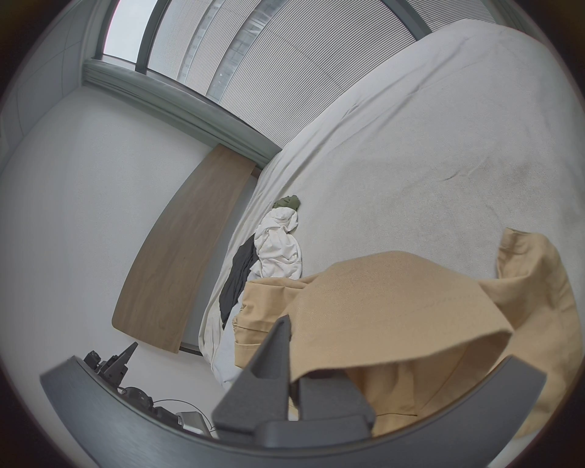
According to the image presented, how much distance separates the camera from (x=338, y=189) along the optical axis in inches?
13.97

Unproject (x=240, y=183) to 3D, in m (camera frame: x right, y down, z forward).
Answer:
(-0.402, -0.406, 1.183)

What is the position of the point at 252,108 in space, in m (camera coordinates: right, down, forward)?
(-0.314, -0.998, 1.027)

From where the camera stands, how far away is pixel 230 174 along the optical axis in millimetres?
1153

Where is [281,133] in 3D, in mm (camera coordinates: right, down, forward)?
(-81, -836, 1171)

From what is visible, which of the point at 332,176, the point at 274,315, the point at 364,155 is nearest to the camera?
the point at 274,315

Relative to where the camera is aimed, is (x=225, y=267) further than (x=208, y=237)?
No

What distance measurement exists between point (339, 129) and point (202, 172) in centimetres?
98.7

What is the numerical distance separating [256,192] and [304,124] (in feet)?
2.169

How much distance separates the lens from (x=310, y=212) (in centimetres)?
40.8

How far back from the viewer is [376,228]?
0.757 ft

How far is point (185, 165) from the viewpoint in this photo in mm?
1027

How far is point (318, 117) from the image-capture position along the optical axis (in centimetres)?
84.5

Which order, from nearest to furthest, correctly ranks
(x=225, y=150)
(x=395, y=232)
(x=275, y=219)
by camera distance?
(x=395, y=232) < (x=275, y=219) < (x=225, y=150)

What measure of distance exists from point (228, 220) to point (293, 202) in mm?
775

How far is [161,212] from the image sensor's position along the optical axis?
2.705 feet

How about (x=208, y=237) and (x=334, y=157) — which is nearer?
(x=334, y=157)

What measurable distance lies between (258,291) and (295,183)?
44.4 centimetres

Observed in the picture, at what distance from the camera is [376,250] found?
215 millimetres

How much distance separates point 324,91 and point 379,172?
105.1 cm

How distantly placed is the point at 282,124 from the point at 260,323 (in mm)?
1350

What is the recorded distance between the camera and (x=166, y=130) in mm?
978

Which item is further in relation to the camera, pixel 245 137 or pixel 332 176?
pixel 245 137
